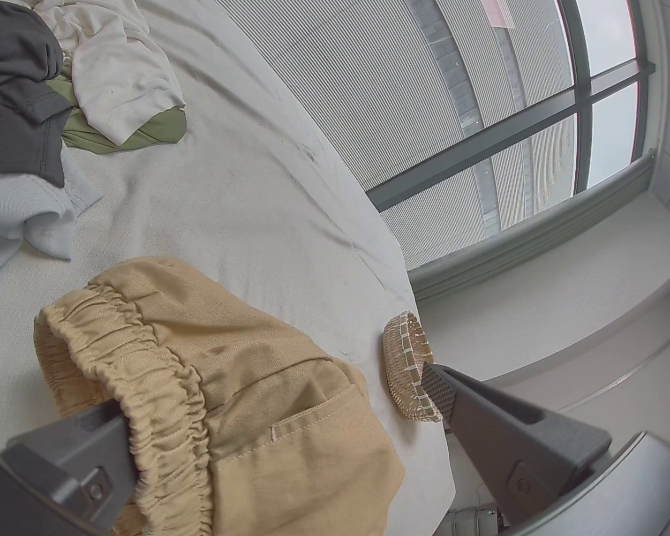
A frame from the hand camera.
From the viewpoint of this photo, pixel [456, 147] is 1255 millimetres away.
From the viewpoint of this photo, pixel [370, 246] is 832 millimetres away.
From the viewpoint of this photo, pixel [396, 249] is 1440 millimetres away.
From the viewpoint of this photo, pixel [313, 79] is 923 millimetres away.
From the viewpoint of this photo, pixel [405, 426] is 498 millimetres away.
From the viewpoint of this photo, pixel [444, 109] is 1096 millimetres away.
